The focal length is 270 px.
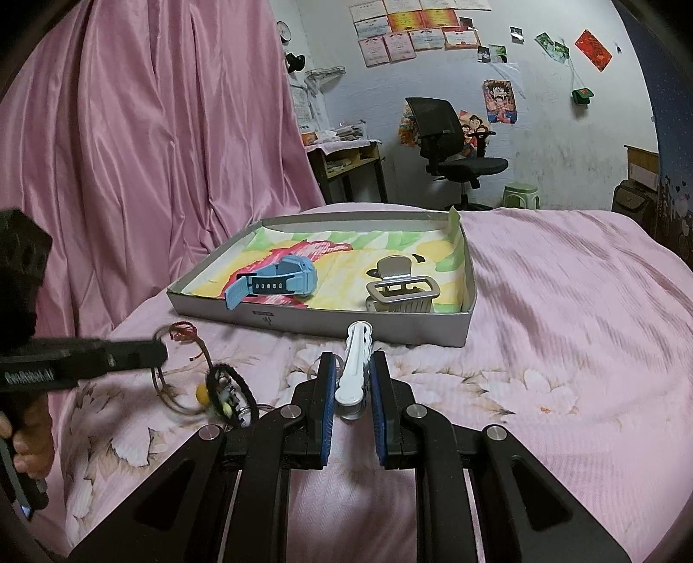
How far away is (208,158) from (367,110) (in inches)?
59.31

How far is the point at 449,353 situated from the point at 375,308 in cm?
7.6

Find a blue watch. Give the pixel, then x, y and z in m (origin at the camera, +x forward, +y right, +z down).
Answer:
(277, 277), at (0.253, -0.069, -0.014)

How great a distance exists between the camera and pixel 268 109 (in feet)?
3.112

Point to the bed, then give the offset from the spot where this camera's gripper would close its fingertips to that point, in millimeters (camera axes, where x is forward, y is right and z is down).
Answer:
(563, 347), offset (32, 174, 8)

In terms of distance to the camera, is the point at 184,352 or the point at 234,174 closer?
the point at 184,352

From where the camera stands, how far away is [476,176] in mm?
1410

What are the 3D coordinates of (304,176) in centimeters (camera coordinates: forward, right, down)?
(100.7, -18.0, -47.4)

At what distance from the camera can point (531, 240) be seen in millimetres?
330

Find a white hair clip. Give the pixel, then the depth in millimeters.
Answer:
[356, 362], 126 millimeters

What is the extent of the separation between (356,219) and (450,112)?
177.0 centimetres

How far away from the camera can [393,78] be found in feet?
5.086

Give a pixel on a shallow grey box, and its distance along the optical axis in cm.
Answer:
(411, 329), 20.2 cm

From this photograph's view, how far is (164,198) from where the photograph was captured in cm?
57.0

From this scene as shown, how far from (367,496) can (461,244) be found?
28.6 cm

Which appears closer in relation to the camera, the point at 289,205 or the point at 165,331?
the point at 165,331

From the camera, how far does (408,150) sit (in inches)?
72.94

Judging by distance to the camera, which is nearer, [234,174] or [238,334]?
[238,334]

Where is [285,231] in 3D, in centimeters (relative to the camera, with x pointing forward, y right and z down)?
(46.9, -11.5, -11.0)

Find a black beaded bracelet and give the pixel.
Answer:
[230,390]

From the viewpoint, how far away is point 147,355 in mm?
126

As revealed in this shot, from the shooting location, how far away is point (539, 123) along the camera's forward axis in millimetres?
1328
